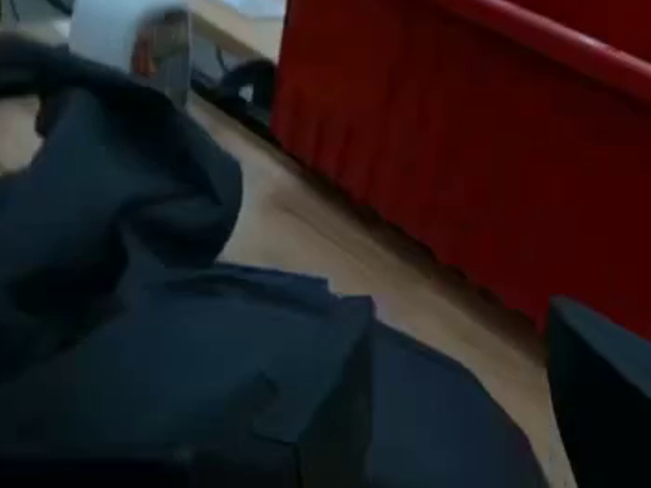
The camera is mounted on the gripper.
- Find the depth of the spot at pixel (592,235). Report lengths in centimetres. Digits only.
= 36.8
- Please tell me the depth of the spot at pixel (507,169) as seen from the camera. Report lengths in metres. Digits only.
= 0.396
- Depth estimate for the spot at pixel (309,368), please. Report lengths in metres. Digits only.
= 0.076
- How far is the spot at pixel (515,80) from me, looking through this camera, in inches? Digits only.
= 14.4
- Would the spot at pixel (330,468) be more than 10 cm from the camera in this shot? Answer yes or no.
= No
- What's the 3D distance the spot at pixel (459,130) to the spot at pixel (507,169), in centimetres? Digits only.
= 4.5
